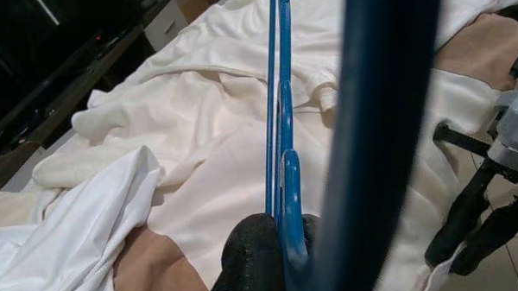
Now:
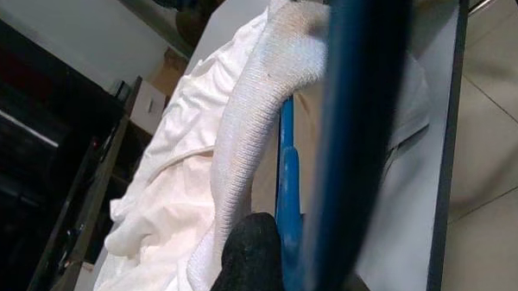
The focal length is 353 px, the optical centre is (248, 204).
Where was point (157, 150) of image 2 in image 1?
[159, 61]
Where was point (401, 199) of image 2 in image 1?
hidden
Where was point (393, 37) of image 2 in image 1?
on the gripper
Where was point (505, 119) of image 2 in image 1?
hidden
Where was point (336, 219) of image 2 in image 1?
on the gripper
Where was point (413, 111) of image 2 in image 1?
hidden
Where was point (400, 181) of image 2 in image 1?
hidden
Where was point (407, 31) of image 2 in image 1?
on the gripper
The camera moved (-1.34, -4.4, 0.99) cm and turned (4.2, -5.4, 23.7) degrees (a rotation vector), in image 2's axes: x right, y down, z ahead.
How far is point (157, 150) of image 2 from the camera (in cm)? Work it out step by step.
Same point in image 1: (159, 61)
Lens distortion: small
Without the rotation = (159, 61) rotated by (-4.2, 5.4, -23.7) degrees = (152, 131)
Parallax in y = 131 - 150 = -19 px
Pixels from centre = 131 - 204 = -73 px
Depth = (focal length * move down - pixels from centre * move ahead) / parallax = (353 * (-4.4) - (-73) * 0.99) / (-19) = (-1553.2 - (-72.27)) / (-19) = -1480.93 / (-19) = 77.9 cm
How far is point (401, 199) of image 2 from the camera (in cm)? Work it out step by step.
Same point in image 1: hidden, so can't triangulate
Depth by eye ~ 26.2 cm
